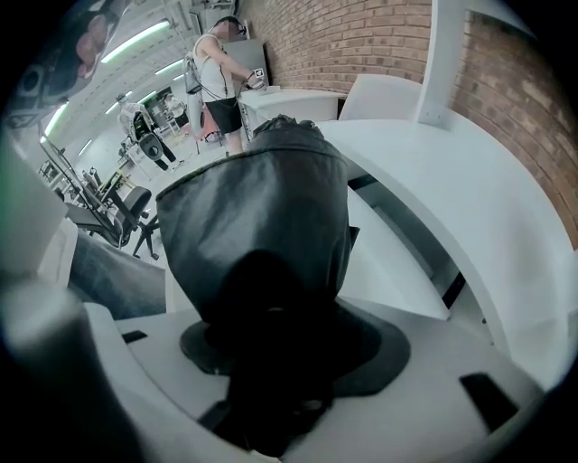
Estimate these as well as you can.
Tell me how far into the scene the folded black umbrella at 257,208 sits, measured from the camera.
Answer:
approx. 77 mm
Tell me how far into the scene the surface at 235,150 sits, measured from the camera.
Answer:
approx. 1317 mm
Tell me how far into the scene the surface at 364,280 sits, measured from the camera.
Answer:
approx. 193 mm
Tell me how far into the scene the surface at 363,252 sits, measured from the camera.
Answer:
approx. 218 mm
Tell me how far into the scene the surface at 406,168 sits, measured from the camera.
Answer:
approx. 123 mm
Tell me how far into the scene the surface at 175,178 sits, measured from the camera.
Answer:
approx. 1761 mm
